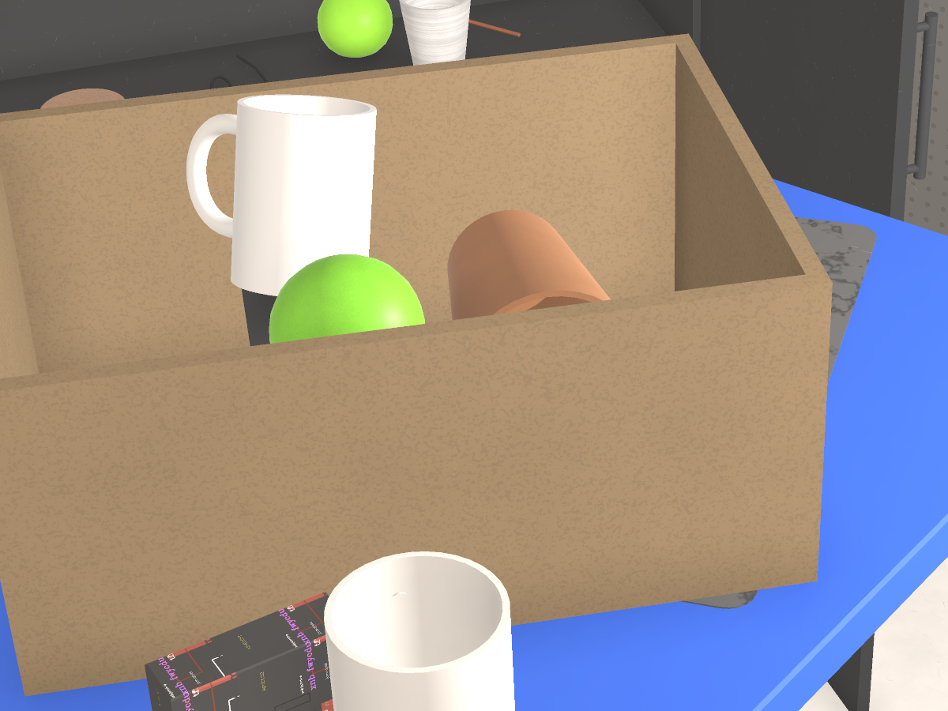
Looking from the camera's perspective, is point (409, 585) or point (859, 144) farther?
point (859, 144)

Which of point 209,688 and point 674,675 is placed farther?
point 674,675

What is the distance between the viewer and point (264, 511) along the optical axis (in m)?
0.997

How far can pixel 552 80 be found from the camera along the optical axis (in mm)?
1186

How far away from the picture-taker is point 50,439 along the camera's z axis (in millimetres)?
957

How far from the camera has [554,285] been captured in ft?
3.288

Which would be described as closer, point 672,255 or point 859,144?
point 672,255

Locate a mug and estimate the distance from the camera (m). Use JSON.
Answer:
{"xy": [290, 184], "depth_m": 1.061}

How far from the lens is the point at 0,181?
1149 mm

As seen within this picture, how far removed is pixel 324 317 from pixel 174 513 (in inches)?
4.31

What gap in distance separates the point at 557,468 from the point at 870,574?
0.177m

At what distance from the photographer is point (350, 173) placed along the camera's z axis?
1069 millimetres

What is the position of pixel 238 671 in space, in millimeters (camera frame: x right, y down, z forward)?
(-99, 133, 937)

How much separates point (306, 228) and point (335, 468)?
136mm

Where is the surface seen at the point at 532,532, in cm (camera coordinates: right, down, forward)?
(2.7, 8.2, 102.9)

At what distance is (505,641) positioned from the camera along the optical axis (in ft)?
2.915

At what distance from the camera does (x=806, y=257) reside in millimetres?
999

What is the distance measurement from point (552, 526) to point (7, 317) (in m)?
0.289
